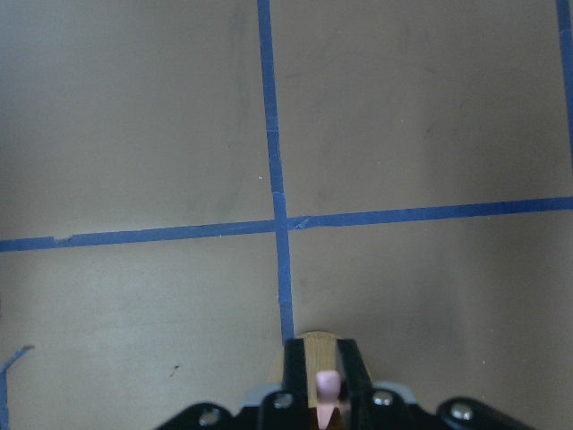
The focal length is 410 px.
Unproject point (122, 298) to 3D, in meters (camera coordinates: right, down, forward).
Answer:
(-0.140, 0.072, 0.343)

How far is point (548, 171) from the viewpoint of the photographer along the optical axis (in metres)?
0.33

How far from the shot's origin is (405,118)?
1.089 feet

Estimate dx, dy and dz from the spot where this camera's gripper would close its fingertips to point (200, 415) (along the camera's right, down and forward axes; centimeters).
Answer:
(-3.4, -0.9, -5.6)

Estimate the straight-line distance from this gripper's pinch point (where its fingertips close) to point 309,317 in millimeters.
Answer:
177

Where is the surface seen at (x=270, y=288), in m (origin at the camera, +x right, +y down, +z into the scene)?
(-0.017, 0.062, 0.337)

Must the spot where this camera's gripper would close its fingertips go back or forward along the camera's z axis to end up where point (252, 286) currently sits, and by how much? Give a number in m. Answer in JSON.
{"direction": "forward", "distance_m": 0.178}

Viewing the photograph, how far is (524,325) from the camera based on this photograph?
0.33 meters

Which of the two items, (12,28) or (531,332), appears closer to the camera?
(531,332)

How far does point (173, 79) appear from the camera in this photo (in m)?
0.34

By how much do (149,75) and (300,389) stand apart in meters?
0.30

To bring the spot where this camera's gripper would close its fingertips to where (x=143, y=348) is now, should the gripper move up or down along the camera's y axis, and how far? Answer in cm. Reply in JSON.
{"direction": "down", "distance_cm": 5.3}

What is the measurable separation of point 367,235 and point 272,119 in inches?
4.77

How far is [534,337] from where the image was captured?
1.069 ft

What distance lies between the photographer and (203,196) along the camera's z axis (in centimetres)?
34.0

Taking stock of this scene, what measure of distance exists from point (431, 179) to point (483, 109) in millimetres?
69

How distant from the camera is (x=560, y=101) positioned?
1.069 ft

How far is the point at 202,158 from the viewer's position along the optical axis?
13.39 inches

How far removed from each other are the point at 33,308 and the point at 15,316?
0.02 meters

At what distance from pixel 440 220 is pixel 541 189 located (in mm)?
83

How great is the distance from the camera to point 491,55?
32.9 centimetres

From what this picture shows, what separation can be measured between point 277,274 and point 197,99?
158mm

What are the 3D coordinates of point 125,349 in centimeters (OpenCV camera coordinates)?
(-13.7, 11.4, 34.2)
